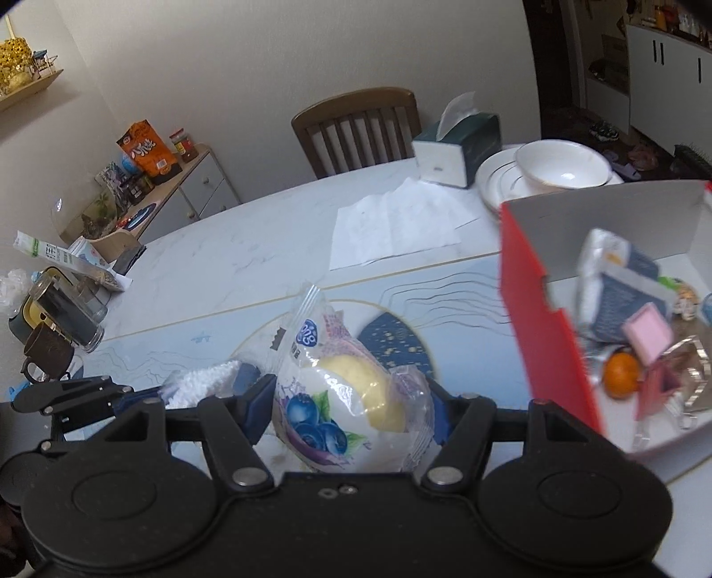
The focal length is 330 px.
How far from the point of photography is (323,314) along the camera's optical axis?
137 mm

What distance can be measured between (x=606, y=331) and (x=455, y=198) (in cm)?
29.4

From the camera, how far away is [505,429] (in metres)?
0.080

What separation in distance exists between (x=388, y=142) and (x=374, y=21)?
0.458 m

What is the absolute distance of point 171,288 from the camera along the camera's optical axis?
53.2cm

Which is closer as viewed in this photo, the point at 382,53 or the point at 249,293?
the point at 249,293

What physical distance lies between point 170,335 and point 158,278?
0.201 meters

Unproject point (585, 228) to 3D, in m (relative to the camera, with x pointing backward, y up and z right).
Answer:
(-0.243, 0.070, 0.218)

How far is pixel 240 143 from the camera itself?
3.719 feet

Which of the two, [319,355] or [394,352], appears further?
[394,352]

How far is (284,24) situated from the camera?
79.1 centimetres

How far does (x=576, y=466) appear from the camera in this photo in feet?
0.164

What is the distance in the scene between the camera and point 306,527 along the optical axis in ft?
0.143

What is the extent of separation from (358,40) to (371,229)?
86.5 centimetres

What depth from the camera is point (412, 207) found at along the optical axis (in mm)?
446

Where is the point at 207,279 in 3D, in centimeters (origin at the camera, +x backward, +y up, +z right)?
(-50.8, 4.0, -23.1)

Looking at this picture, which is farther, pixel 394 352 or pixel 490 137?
pixel 490 137

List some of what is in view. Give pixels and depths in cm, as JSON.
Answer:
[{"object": "wrapped blueberry bun", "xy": [343, 391], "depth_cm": 11.5}, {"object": "pellet bag", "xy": [200, 385], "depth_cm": 18.2}, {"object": "tangerine", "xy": [621, 374], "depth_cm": 18.6}, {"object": "red box", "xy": [543, 320], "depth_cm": 19.1}]
